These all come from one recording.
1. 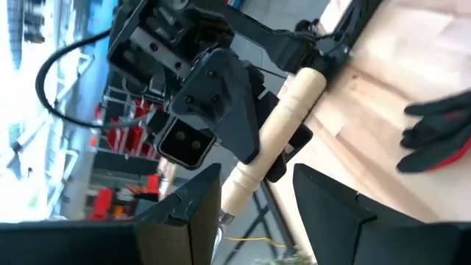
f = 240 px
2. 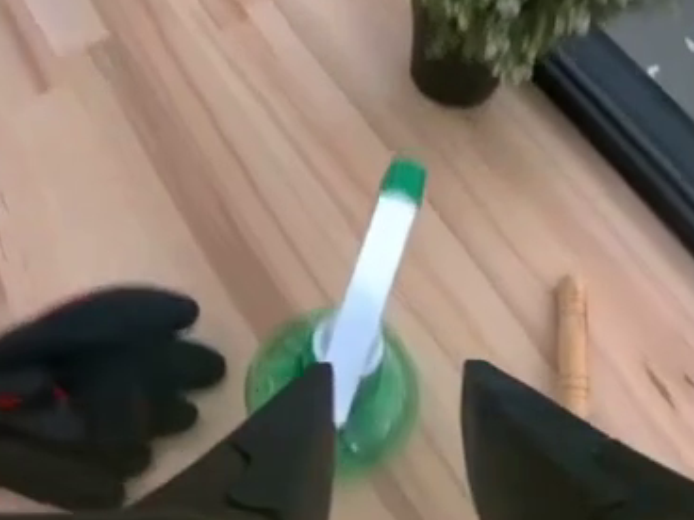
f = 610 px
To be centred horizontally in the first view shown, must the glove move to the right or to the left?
Left.
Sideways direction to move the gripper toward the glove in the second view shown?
Left.
